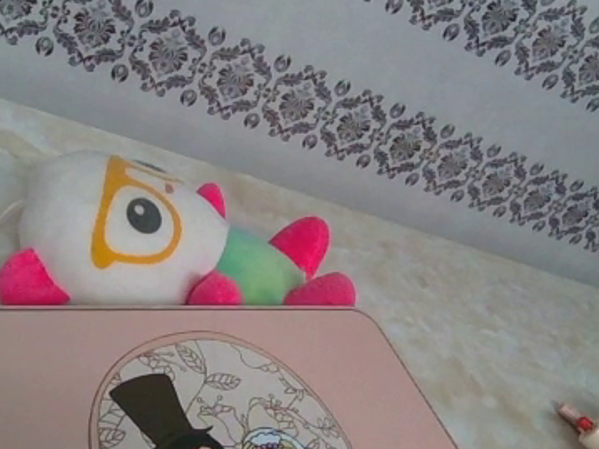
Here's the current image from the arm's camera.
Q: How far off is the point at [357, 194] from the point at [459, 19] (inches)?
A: 7.0 in
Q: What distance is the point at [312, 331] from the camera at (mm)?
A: 326 mm
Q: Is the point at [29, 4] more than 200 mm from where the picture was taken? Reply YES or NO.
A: YES
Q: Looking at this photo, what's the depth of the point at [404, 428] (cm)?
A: 30.7 cm
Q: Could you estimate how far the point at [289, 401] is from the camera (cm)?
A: 28.1 cm
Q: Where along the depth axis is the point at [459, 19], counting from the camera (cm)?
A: 57.2 cm
